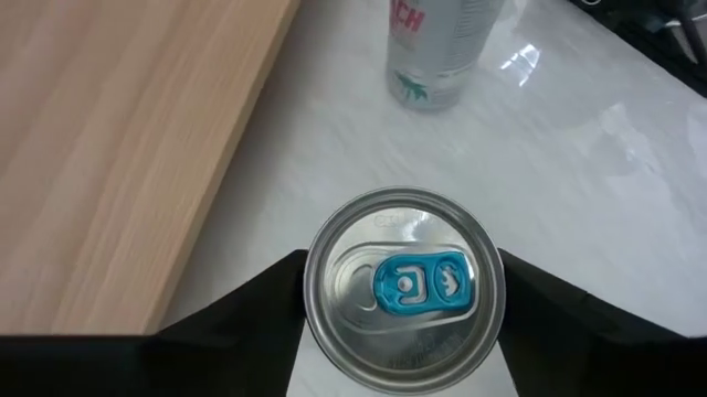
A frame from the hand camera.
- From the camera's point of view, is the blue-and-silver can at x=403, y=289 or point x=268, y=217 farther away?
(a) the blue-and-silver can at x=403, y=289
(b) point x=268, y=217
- (b)
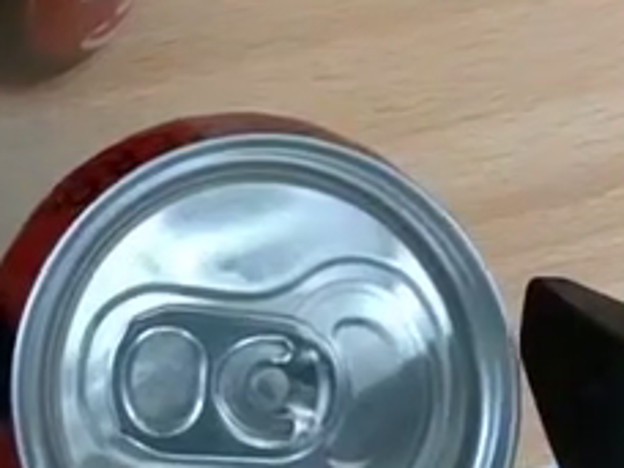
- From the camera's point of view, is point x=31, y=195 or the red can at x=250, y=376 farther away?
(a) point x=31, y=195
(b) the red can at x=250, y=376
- (a)
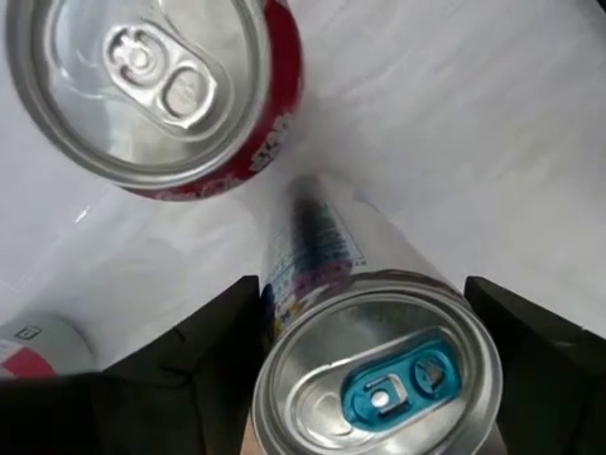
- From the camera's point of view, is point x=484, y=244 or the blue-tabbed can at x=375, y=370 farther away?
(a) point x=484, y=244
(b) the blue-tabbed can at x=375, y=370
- (a)
